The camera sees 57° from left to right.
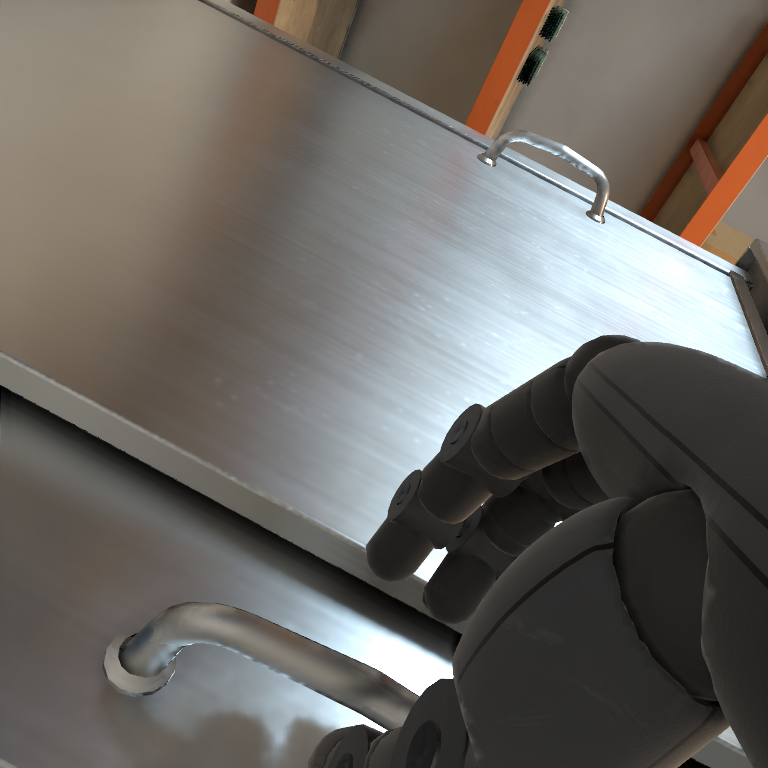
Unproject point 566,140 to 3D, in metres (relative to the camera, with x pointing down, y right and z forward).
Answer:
(-0.566, 0.425, 1.629)

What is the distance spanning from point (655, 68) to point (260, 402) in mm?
1542

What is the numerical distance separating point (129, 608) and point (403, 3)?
5.440 ft

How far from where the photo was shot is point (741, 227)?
161.4cm

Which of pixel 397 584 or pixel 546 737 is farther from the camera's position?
pixel 397 584

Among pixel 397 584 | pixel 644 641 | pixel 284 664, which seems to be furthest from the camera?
pixel 397 584

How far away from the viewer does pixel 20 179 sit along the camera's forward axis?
0.340m

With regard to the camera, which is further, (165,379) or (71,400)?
(165,379)

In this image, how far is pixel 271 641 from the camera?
0.182 metres

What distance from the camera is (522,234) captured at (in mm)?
565

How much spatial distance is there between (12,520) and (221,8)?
0.666 meters

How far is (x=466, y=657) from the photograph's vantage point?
96mm

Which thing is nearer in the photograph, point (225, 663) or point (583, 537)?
point (583, 537)

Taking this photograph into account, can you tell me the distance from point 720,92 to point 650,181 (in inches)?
8.78

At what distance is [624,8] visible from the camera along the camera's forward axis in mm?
1472

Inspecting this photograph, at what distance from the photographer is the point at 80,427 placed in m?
0.257

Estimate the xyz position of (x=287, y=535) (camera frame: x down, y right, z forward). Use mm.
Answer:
(55, -35, 254)

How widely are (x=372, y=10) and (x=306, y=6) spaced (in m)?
0.330

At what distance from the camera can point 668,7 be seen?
4.758ft

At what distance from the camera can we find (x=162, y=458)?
0.253 meters

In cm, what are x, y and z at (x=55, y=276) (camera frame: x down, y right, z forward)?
(-4.5, -13.8, 29.4)

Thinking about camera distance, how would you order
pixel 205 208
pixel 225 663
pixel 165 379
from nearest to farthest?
pixel 225 663, pixel 165 379, pixel 205 208

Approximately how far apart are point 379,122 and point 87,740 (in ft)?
1.888
